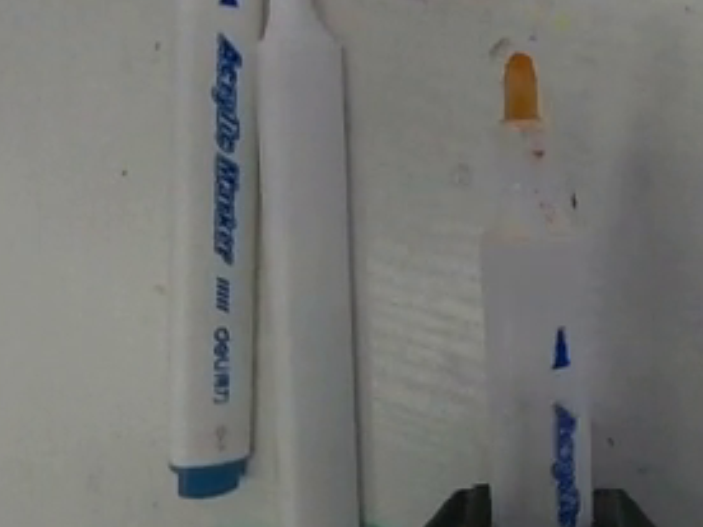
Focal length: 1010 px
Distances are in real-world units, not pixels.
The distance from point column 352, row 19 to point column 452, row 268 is 1.5 inches.
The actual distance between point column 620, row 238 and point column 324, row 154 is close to 1.8 inches.
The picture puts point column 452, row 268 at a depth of 6.0 inches.
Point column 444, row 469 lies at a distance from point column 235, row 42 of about 2.8 inches.
